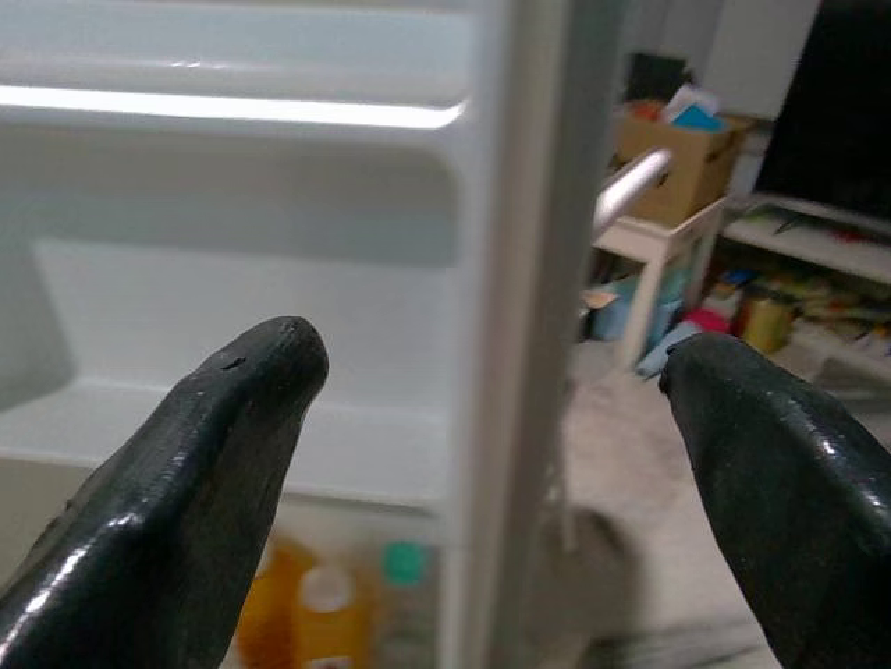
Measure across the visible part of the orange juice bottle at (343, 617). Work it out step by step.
Actual size ≈ 5.9 cm
Edges: (295, 615), (371, 619)
Size in the image = sqrt((371 - 295)^2 + (619 - 615)^2) = 76 px
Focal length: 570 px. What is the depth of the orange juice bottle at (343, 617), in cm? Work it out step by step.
Depth = focal length * actual size / size in the image = 570 * 5.9 / 76 = 44.2 cm
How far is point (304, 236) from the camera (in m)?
0.284
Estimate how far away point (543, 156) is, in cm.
25.1
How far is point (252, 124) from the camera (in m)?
0.202
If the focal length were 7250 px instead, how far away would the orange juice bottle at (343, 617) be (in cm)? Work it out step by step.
Depth = focal length * actual size / size in the image = 7250 * 5.9 / 76 = 562.8 cm
